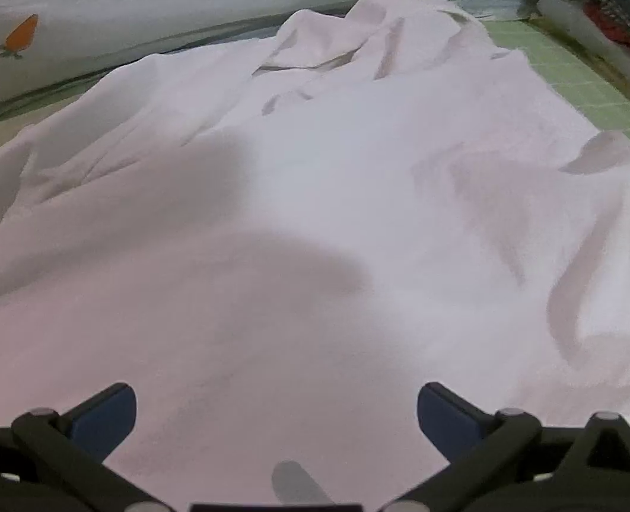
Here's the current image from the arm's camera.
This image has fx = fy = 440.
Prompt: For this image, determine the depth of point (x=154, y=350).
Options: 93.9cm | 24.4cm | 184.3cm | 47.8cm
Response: 24.4cm

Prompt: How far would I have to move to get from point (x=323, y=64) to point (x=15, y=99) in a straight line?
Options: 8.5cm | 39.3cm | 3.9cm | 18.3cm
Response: 39.3cm

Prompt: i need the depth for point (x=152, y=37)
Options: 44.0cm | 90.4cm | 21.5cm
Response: 44.0cm

